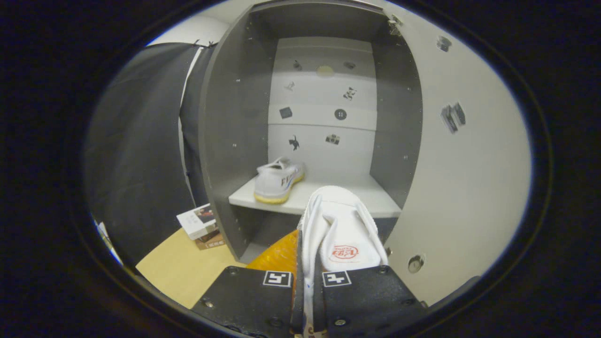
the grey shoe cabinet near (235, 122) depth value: 0.282 m.
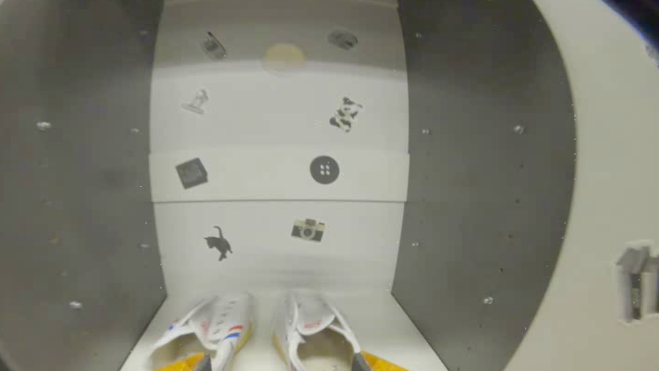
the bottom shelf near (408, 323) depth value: 0.356 m.
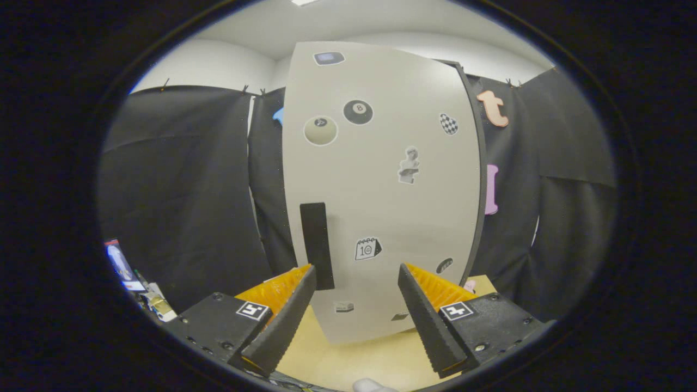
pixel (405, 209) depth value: 0.264 m.
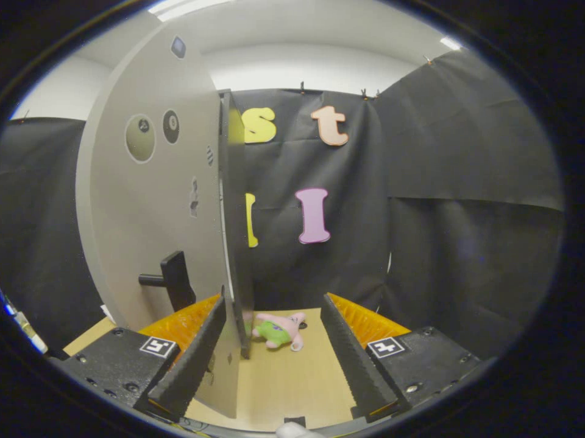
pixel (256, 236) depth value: 1.031 m.
